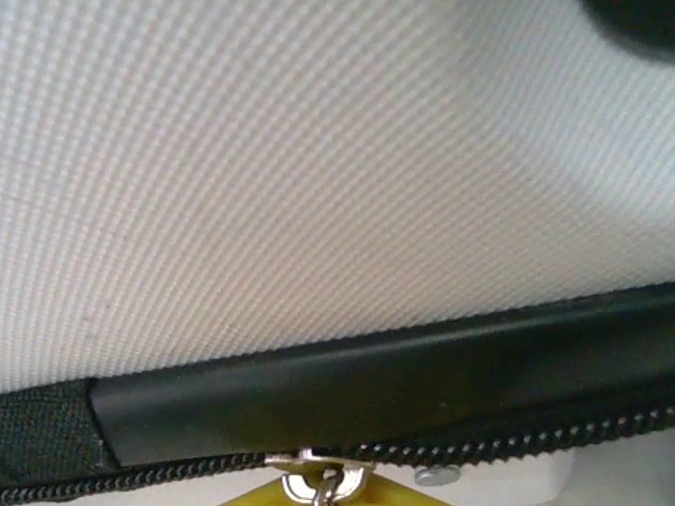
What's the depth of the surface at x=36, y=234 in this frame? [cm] 6.1
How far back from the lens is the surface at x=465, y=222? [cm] 6.0
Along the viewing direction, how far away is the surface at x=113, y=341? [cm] 7.3
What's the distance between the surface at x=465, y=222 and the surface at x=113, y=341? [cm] 4.6
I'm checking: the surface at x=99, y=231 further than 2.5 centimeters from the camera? Yes.
